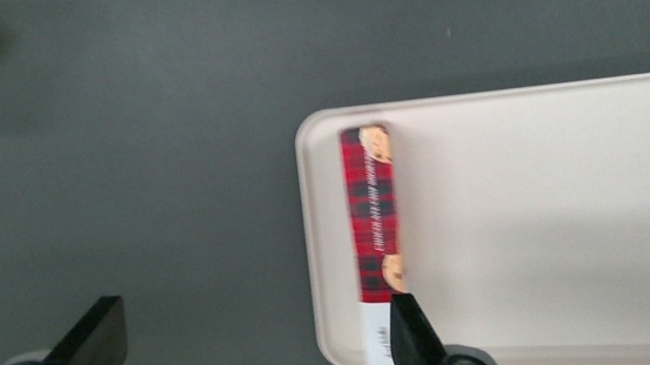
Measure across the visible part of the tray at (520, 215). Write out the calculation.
Actual size ≈ 24.1 cm
Edges: (477, 93), (481, 349)
Apparent size = √((481 − 477)² + (349 − 93)²) = 256 px
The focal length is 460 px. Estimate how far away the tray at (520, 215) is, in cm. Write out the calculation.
Depth = focal length × actual size / apparent size = 460 × 24.1 / 256 = 43.3 cm
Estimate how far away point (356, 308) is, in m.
0.444
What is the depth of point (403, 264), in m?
0.431
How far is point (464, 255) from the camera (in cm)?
42.2
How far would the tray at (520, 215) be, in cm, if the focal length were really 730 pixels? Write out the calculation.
Depth = focal length × actual size / apparent size = 730 × 24.1 / 256 = 68.7 cm
